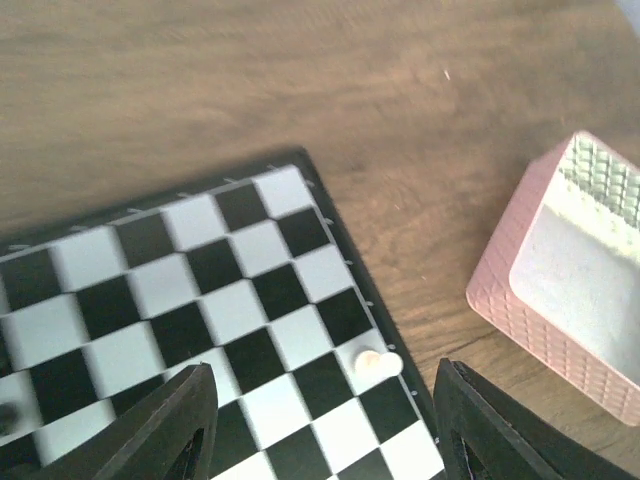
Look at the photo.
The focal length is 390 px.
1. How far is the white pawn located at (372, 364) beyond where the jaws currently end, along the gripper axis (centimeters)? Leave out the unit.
12.1
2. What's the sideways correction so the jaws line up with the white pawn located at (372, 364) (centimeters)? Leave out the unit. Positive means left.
-3.0
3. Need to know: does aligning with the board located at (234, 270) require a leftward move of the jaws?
yes
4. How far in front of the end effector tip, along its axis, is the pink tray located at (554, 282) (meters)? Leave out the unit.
0.210
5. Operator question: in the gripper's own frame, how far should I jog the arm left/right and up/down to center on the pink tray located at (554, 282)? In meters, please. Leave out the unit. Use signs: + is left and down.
-0.192, 0.095
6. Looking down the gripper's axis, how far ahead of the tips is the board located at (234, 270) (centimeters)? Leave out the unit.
14.7
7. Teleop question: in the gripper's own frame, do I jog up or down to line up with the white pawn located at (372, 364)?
down
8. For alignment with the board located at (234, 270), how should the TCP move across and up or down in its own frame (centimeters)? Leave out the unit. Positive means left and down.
5.8, 4.9
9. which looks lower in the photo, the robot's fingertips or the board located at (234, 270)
the robot's fingertips
